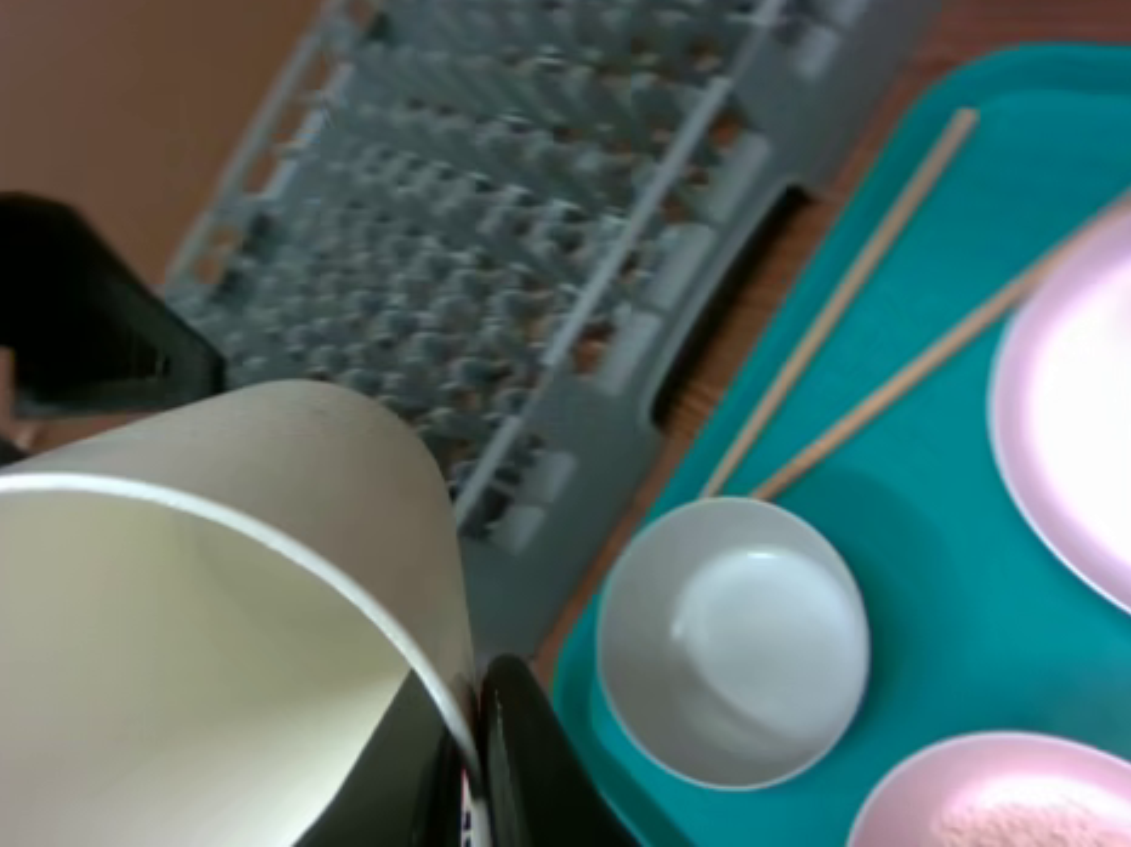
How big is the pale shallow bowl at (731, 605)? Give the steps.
Real span ≈ 12.3 cm
Edge pixels: (732, 498), (732, 789)
Apparent span = 789 − 498 = 291 px
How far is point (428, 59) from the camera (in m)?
0.664
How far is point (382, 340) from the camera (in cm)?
61.7
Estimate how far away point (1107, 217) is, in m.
0.331
